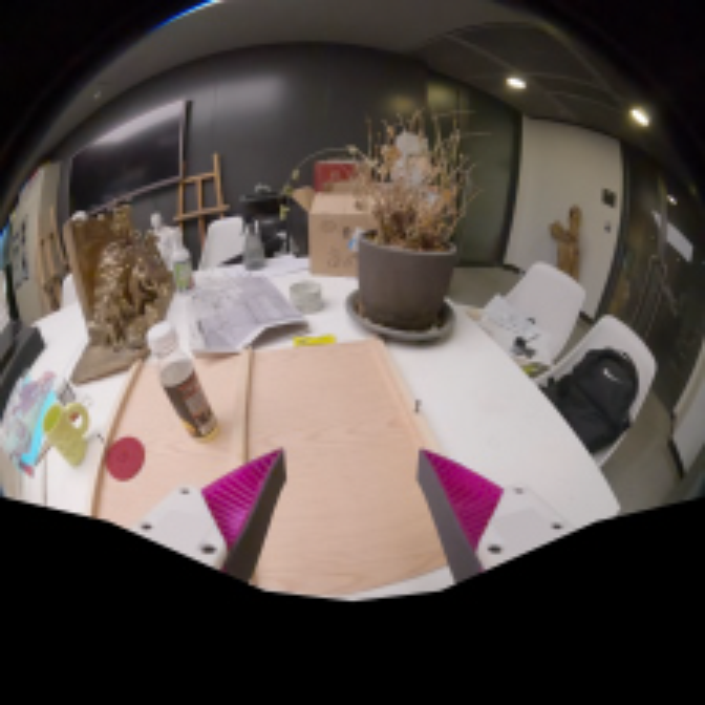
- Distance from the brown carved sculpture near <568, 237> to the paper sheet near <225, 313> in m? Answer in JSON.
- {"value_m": 3.53}
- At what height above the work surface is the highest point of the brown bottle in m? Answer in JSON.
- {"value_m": 0.18}
